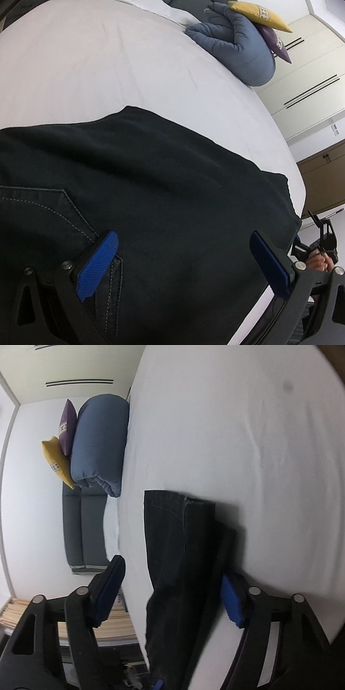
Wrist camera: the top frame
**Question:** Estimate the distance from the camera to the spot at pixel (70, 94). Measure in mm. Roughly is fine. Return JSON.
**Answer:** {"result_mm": 150}

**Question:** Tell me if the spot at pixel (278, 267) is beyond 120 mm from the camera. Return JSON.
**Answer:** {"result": false}

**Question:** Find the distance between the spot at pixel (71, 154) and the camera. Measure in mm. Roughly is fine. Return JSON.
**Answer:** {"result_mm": 114}

